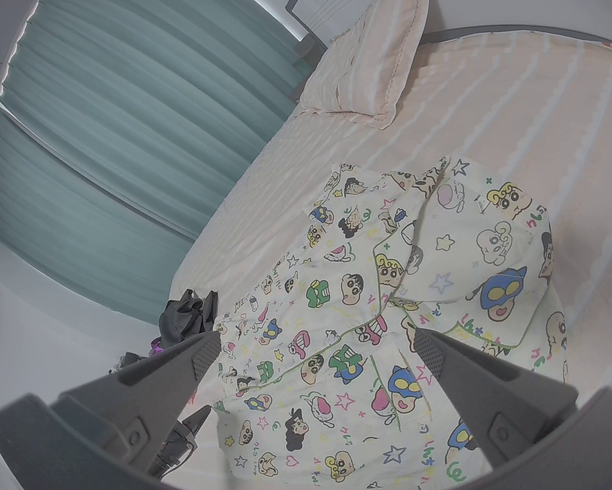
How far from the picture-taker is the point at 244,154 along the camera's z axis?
1.464m

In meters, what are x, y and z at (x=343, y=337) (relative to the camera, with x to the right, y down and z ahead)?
(0.050, 0.123, 0.264)

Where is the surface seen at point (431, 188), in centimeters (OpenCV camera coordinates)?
(16.5, -7.2, 23.9)

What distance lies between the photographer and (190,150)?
4.342 ft

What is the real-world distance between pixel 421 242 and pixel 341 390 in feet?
0.696

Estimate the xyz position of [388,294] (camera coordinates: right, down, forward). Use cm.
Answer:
(10.3, 6.2, 24.6)

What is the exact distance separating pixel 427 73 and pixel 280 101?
1.261m

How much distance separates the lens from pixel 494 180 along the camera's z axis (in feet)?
0.554

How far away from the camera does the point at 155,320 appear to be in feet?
7.249

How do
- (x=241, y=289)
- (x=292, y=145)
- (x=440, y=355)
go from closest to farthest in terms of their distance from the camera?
1. (x=440, y=355)
2. (x=241, y=289)
3. (x=292, y=145)

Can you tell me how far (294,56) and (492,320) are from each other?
1766 millimetres

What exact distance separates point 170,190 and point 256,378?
162.1 centimetres

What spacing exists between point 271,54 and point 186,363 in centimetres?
173.5

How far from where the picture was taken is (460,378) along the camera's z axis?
5.4 cm

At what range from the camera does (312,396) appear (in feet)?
0.838

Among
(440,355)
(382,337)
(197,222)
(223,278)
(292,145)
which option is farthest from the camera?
(197,222)

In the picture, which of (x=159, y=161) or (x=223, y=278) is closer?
(x=223, y=278)

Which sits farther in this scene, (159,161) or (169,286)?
(169,286)

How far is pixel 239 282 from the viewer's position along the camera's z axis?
1.880 ft

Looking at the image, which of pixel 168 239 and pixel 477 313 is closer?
pixel 477 313

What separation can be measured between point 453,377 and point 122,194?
202.7 cm

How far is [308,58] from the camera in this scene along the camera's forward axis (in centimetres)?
104.5

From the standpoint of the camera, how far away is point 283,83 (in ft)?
4.113
